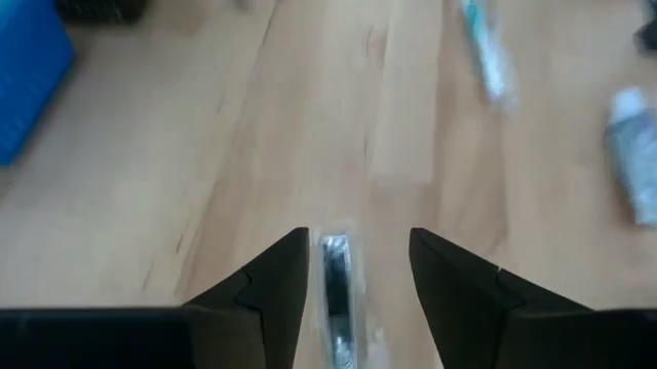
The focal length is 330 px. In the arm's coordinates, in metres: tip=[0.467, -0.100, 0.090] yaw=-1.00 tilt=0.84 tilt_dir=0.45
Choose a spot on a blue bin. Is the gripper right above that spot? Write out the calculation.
Blue bin: at (35, 44)
Going straight down, the gripper lands at: (332, 290)
Gap right in the image ~ -0.168 m
Gap up in the image ~ 0.121 m
Image right, in the arm's axes = (cos(yaw), sin(yaw)) = (cos(-1.00), sin(-1.00)) = (0.540, -0.841)
Image up, in the arm's axes = (-sin(yaw), cos(yaw)) = (0.841, 0.540)
Move = gap right * image right + gap up * image up = -0.168 * (0.540, -0.841) + 0.121 * (0.841, 0.540) = (0.011, 0.207) m
Target = tip + move = (0.467, -0.100) + (0.011, 0.207) = (0.478, 0.107) m
Distance to move = sqrt(0.011**2 + 0.207**2) = 0.207 m
Lined up (within 0.02 m)? 0.207 >= 0.02, so no
